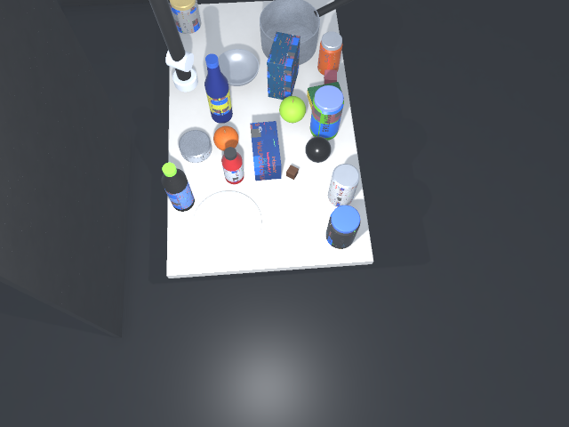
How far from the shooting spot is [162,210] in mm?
2114

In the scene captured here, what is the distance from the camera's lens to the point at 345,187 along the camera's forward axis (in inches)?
46.07

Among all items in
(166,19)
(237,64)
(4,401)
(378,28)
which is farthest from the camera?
(378,28)

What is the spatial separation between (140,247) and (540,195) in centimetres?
172.7

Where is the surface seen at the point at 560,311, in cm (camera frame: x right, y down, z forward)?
(109.5, 39.0, 196.9)

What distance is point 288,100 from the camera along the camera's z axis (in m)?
1.325

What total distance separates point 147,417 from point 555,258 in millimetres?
1729

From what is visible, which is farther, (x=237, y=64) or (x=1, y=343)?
(x=1, y=343)

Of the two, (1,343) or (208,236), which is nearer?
(208,236)

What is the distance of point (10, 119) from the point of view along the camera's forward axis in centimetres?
116.6

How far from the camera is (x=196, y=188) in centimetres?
129.7

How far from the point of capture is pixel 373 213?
212.1 centimetres

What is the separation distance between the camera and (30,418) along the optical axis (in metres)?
1.799

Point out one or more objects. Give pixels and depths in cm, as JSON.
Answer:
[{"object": "can", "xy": [343, 184], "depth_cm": 117.1}, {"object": "box", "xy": [283, 65], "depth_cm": 126.6}]

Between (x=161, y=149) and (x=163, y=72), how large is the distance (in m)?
0.420

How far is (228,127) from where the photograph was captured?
130.2 cm

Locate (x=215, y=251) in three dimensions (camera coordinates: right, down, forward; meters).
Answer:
(-0.169, 0.092, 1.215)

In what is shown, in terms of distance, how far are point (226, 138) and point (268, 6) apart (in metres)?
0.430
